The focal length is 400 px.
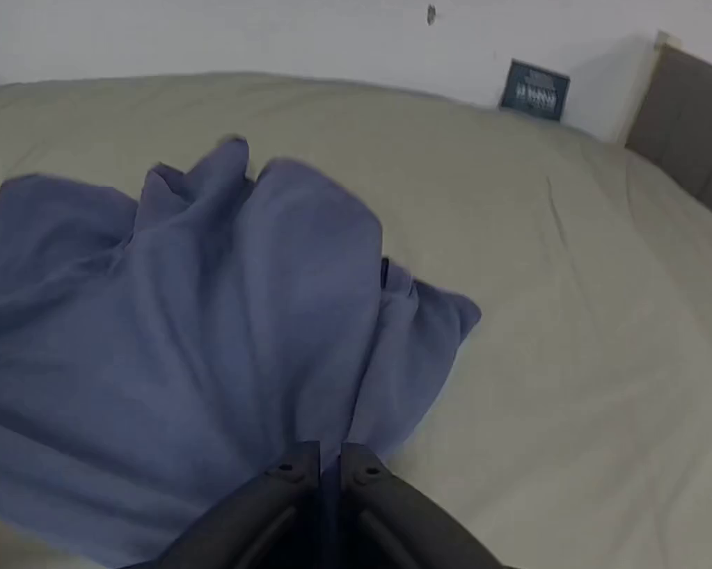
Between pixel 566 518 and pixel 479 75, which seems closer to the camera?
pixel 566 518

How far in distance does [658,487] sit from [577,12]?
1040 millimetres

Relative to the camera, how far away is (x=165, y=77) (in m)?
0.60

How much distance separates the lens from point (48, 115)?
459 millimetres

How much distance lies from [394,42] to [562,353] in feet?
2.71

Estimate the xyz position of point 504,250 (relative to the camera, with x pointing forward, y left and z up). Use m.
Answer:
(0.331, -0.130, 0.029)

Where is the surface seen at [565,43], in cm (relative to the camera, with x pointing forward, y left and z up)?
(79.7, -54.2, 60.8)

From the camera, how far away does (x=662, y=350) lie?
27.0 cm

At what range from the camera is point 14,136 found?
40.2 centimetres

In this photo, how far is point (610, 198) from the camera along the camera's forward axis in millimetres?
440

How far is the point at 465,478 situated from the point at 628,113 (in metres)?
1.10

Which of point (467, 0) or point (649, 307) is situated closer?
point (649, 307)

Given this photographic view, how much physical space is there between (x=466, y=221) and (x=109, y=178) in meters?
0.35

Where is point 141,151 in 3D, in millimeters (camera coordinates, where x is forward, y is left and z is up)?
(385, 239, 149)

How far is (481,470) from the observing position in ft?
0.64

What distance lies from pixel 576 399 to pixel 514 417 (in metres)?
0.05

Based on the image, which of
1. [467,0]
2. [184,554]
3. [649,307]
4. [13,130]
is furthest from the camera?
[467,0]

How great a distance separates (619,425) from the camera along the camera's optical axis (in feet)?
0.72

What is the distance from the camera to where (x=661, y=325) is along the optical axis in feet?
0.95

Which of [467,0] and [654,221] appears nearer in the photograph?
[654,221]

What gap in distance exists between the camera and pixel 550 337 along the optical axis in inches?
10.53

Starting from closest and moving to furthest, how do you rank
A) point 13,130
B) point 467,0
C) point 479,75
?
point 13,130 < point 467,0 < point 479,75
